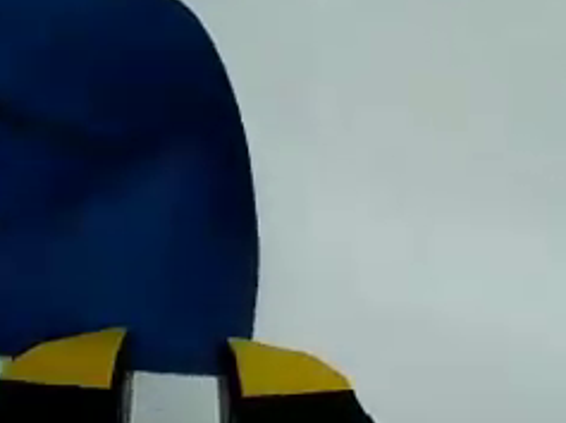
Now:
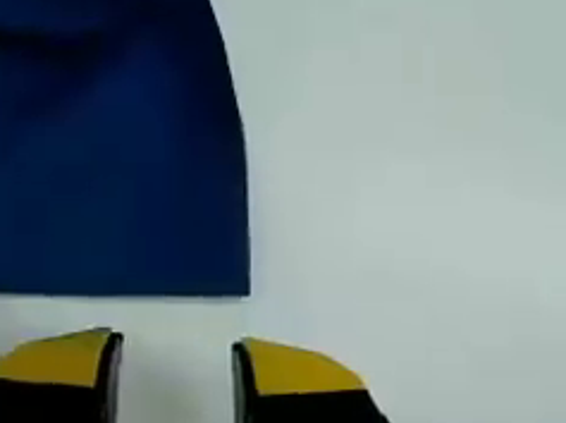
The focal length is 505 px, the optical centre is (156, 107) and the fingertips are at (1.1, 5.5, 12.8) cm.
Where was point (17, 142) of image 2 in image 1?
[49, 222]
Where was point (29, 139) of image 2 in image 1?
[59, 221]
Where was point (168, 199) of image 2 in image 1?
[183, 281]
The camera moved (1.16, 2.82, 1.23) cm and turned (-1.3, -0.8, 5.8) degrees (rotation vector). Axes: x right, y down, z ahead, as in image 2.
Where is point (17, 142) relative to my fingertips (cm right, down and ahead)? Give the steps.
In image 1: (49, 222)
Lens distortion: small
Corrected for the turn = (49, 222) rotated by (1.3, 0.8, -5.8) degrees = (68, 220)
Shift in y = 220 - 142 = 78 px
Pixels from centre = 220 - 107 = 113 px
Depth = (focal length × move down - pixels from centre × move ahead) / shift = (505 × 2.82 - 113 × 1.23) / 78 = (1424.1 - 138.99) / 78 = 1285.11 / 78 = 16.5 cm
Right of the camera = (x - centre x) × depth / focal length = (17 - 156) × 16.5 / 505 = -4.5 cm
Down from the camera = (y - centre y) × depth / focal length = (142 - 107) × 16.5 / 505 = 1.1 cm
Offset = (right, down, depth) - fingertips = (-4.5, 1.1, 16.5) - (1.1, 5.5, 12.8) = (-5.6, -4.4, 3.7) cm
Would closing now pinch that exact spot? no
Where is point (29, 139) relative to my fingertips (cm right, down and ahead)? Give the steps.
In image 1: (59, 221)
Lens distortion: small
Corrected for the turn = (59, 221) rotated by (1.3, 0.8, -5.8) degrees = (78, 218)
Shift in y = 218 - 139 = 79 px
Pixels from centre = 218 - 107 = 111 px
Depth = (focal length × move down - pixels from centre × move ahead) / shift = (505 × 2.82 - 111 × 1.23) / 79 = (1424.1 - 136.53) / 79 = 1287.57 / 79 = 16.3 cm
Right of the camera = (x - centre x) × depth / focal length = (29 - 156) × 16.3 / 505 = -4.1 cm
Down from the camera = (y - centre y) × depth / focal length = (139 - 107) × 16.3 / 505 = 1.0 cm
Offset = (right, down, depth) - fingertips = (-4.1, 1.0, 16.3) - (1.1, 5.5, 12.8) = (-5.2, -4.5, 3.5) cm
Would closing now pinch that exact spot? no
